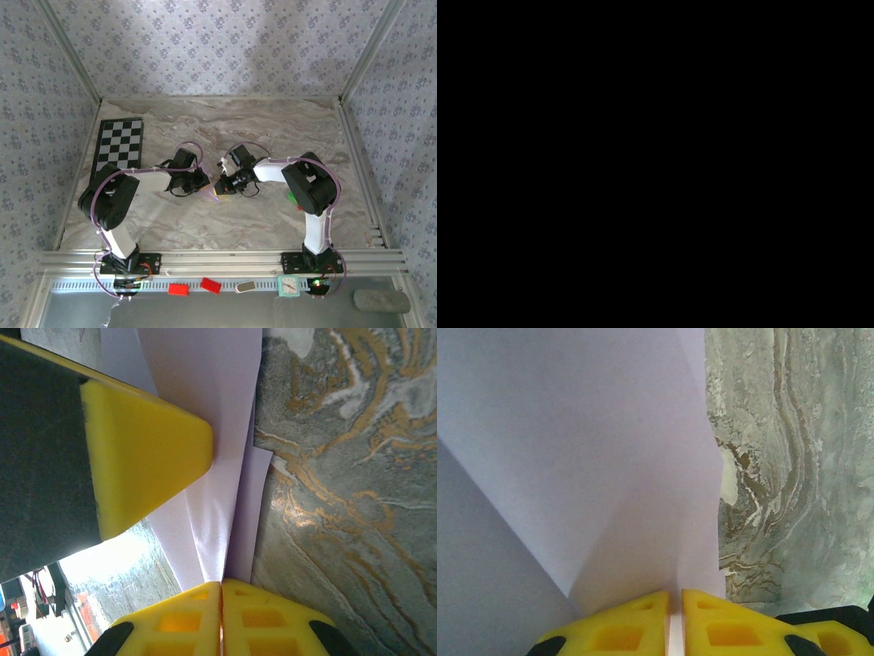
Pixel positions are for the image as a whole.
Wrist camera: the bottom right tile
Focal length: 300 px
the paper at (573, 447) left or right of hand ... left
